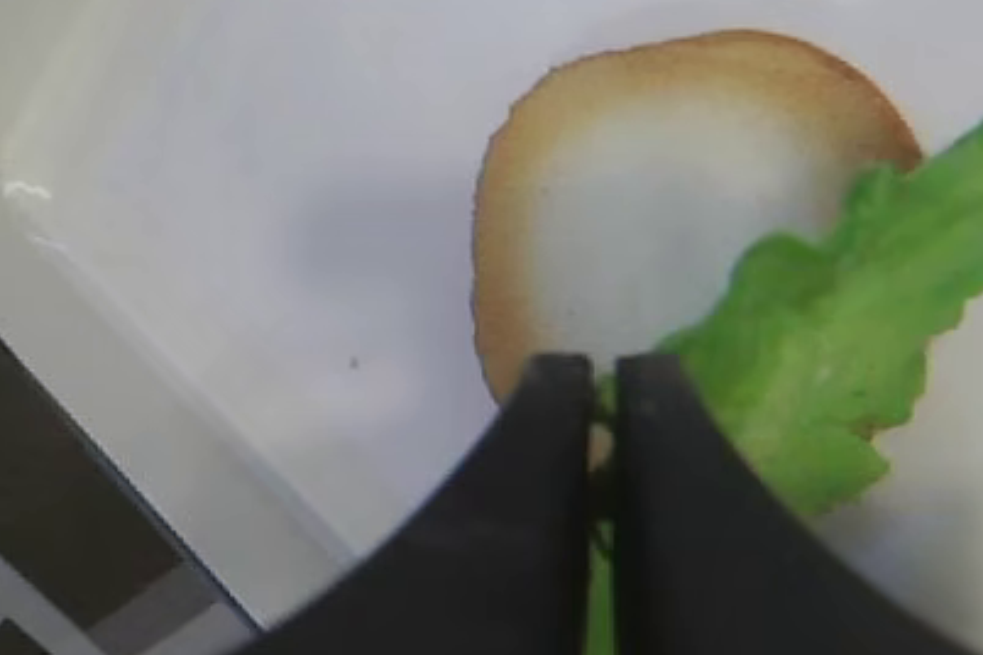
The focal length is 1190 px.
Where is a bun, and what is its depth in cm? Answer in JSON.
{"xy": [646, 162], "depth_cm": 23.7}
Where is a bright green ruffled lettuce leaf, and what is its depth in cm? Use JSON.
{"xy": [805, 360], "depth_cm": 15.9}
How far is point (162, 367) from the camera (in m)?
0.305
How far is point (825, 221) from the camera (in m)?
0.221
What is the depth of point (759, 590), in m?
0.074
